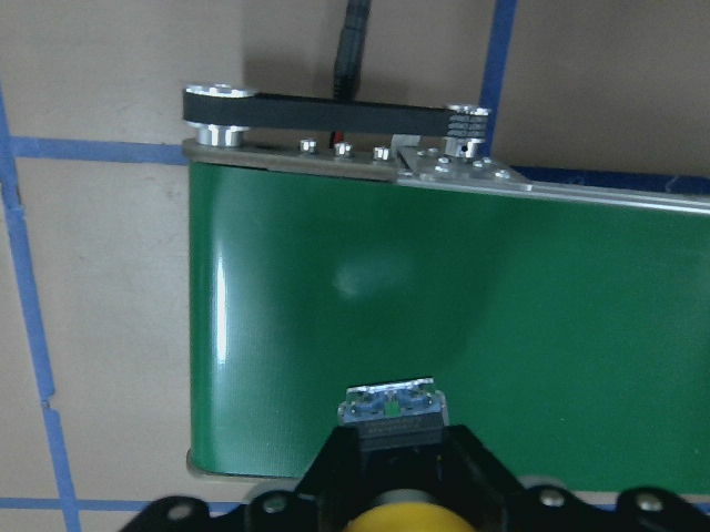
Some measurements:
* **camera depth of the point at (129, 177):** 26 centimetres
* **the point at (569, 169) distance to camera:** 27 centimetres
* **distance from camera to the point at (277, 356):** 22 centimetres
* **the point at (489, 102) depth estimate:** 25 centimetres
